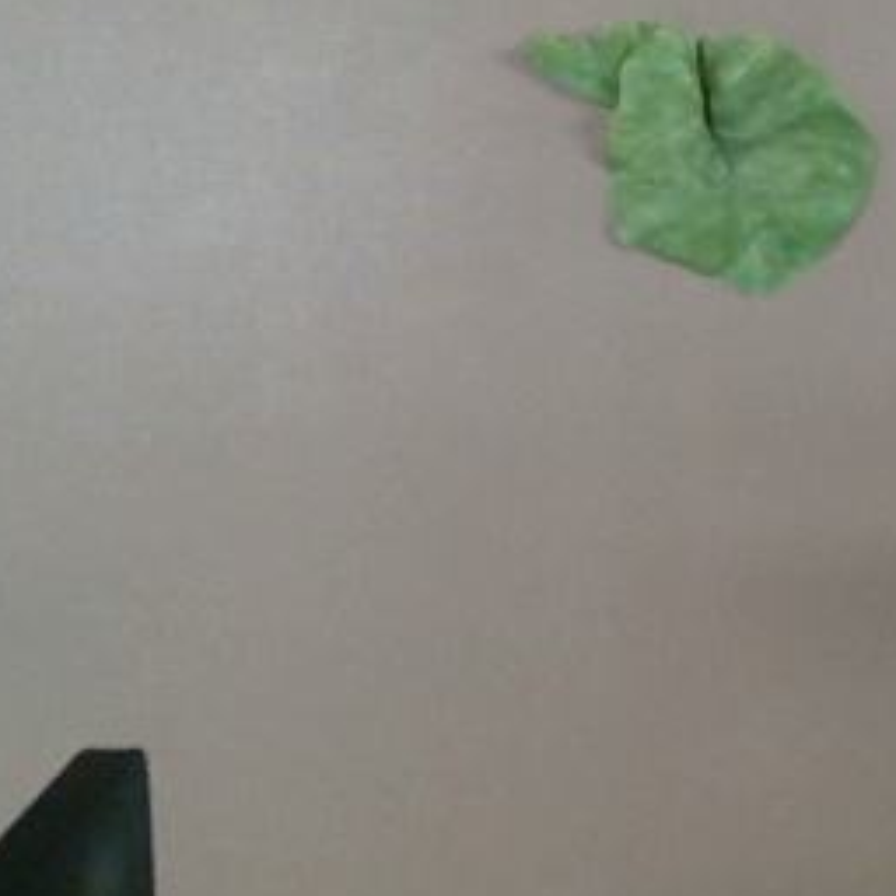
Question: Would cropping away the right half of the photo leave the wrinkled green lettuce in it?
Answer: no

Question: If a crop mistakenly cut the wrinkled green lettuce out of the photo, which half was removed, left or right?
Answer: right

